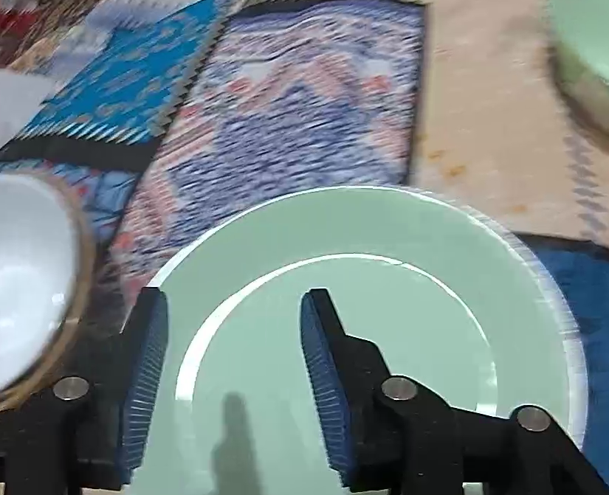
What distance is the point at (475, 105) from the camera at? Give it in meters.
0.250 m.
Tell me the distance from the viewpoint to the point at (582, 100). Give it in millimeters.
225 mm.
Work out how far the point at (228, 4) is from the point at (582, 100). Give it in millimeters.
296 mm.
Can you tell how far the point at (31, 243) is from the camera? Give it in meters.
0.228 m.
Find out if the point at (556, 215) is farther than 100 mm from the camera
Yes.
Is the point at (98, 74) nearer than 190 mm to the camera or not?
No.
